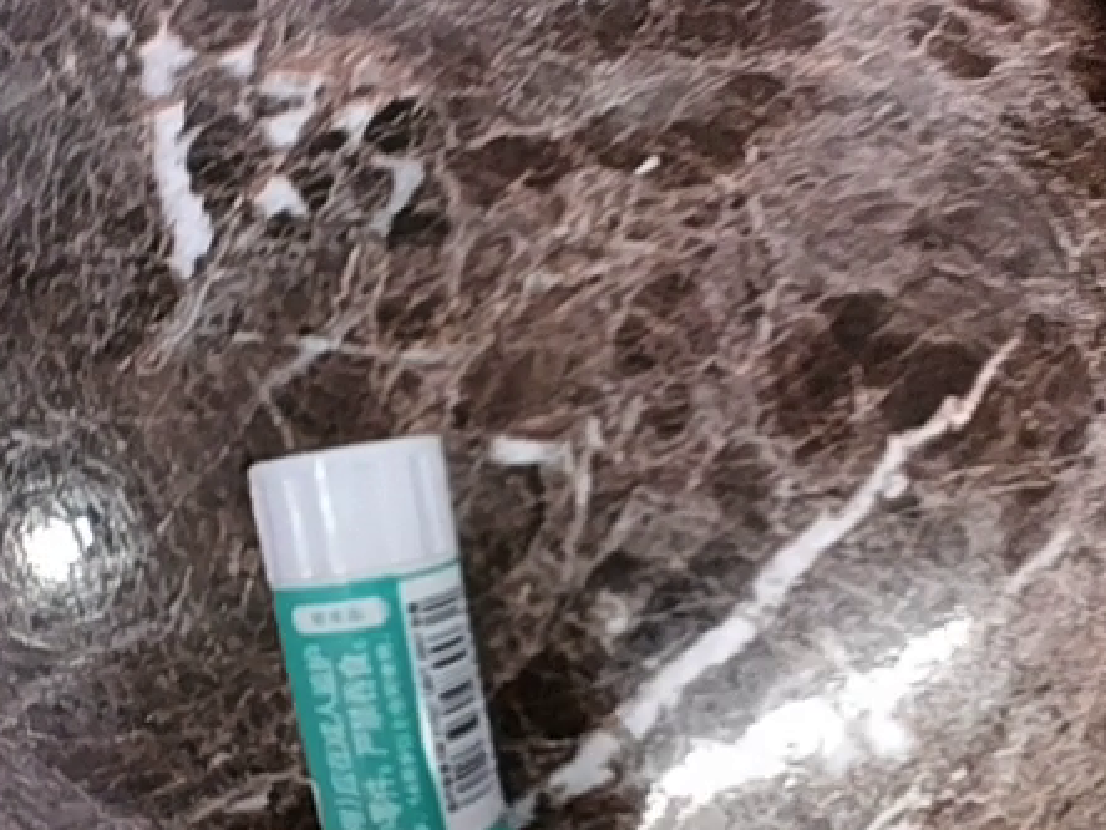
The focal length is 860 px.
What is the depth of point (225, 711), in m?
0.11
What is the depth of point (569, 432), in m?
0.12
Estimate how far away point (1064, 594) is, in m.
0.13
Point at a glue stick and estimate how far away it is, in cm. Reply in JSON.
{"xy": [397, 748], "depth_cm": 9.2}
